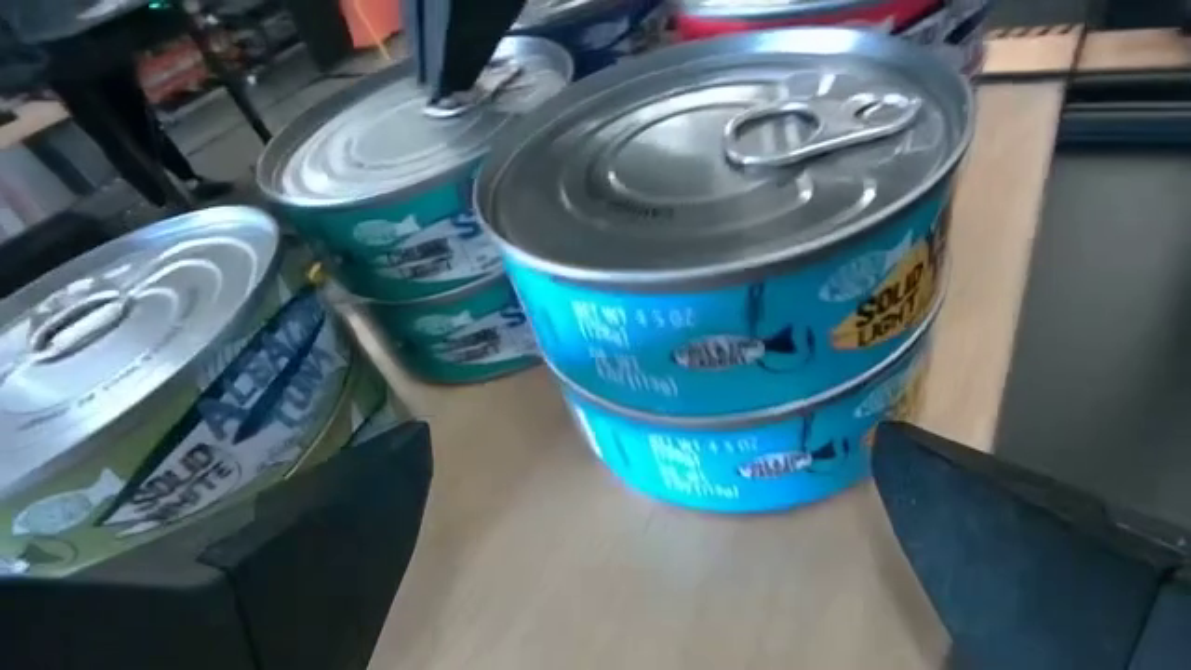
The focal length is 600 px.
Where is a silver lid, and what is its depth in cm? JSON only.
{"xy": [734, 149], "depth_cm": 10.0}
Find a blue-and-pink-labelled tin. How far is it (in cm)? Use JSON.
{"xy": [763, 462], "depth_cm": 10.6}
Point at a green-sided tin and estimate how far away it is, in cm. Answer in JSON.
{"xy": [460, 335], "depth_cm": 15.7}
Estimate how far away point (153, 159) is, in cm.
245.8
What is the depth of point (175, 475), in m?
0.102
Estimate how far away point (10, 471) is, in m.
0.092
